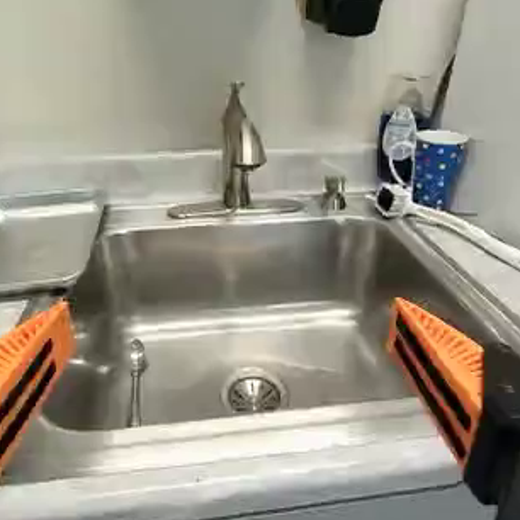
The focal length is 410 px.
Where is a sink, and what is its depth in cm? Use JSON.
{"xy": [315, 279], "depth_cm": 80.3}
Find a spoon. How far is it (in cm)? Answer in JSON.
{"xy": [136, 369], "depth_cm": 69.7}
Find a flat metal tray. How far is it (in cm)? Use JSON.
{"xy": [11, 247], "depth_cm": 68.7}
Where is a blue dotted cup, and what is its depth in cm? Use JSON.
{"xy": [437, 174], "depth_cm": 72.5}
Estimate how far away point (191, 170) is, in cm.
82.9
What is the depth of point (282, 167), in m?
0.854
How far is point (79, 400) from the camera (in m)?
0.544
